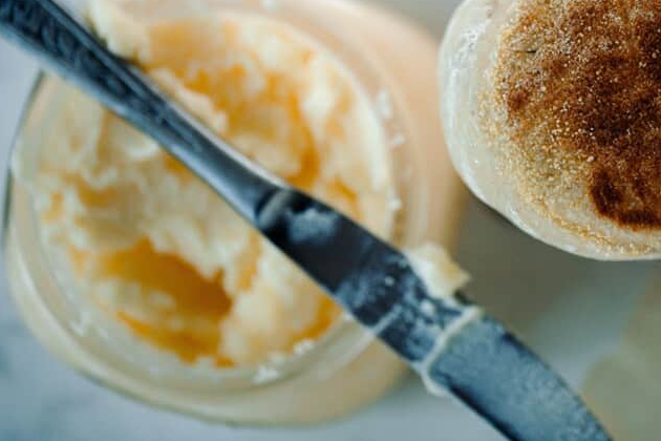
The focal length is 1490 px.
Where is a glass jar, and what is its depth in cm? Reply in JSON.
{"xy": [412, 224], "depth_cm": 32.0}
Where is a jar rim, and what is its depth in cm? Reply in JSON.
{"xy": [343, 326], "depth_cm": 31.0}
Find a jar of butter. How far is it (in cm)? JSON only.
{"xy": [180, 240], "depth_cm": 32.0}
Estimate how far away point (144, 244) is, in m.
0.33
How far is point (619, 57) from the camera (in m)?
0.26
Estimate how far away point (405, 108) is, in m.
0.32
